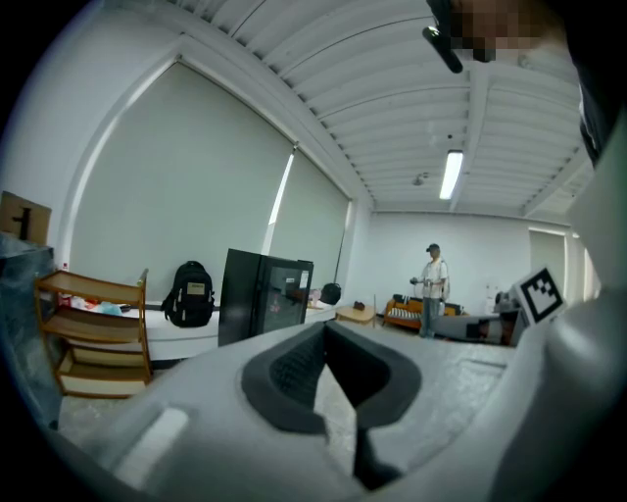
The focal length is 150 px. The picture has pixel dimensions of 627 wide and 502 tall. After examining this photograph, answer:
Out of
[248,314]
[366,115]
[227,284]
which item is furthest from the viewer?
[366,115]

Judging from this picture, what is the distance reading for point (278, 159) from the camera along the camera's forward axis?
161.9cm

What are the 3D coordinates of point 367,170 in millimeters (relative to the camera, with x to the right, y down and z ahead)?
(918, -1513, 2524)

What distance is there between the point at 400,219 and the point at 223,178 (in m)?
3.776

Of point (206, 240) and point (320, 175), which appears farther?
point (320, 175)

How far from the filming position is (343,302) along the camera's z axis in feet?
9.699

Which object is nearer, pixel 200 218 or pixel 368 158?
pixel 200 218

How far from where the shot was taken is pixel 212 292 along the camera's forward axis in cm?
104.9

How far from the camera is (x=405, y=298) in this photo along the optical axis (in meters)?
3.048

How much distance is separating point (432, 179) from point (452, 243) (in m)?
1.615

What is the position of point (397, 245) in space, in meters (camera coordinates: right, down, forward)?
(1.941, -0.116, 3.437)

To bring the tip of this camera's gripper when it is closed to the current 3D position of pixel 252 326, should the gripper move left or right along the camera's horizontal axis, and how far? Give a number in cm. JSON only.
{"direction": "left", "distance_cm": 31.6}

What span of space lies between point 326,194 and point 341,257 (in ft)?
4.258

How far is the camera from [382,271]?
3.515m

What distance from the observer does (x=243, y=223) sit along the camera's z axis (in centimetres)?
138.4

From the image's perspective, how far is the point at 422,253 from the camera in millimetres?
3103

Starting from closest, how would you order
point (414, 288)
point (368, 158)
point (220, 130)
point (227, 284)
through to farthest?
1. point (227, 284)
2. point (220, 130)
3. point (368, 158)
4. point (414, 288)

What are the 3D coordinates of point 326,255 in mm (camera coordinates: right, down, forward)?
(139, 93, 2669)

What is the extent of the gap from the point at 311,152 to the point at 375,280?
3.130 m

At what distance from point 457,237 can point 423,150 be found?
90.80 inches

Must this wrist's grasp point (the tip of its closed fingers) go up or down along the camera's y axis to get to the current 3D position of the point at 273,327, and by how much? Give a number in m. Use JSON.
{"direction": "down", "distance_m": 0.356}

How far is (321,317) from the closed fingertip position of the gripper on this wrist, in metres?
2.462

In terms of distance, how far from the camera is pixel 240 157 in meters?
1.245

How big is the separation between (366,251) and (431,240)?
1.625 meters

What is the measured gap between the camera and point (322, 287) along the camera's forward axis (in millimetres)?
2672

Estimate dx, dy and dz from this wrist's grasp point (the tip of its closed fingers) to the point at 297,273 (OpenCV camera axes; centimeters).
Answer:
(-13.2, 7.7, 72.2)
